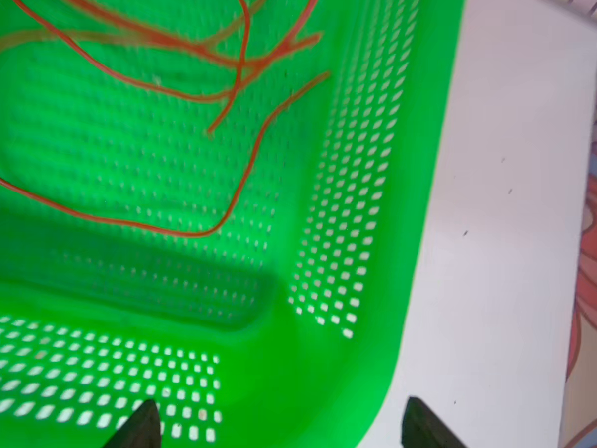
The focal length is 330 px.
Operator: need to line the fingers up with the perforated basket seen at (9, 320), which way, left or right?
Robot: left
Operator: How far is it, along the gripper's heading, from the fingertips to the perforated basket seen at (9, 320) in mm? Roughly is fine. Say it as you would aloud.
Robot: seventy-six millimetres
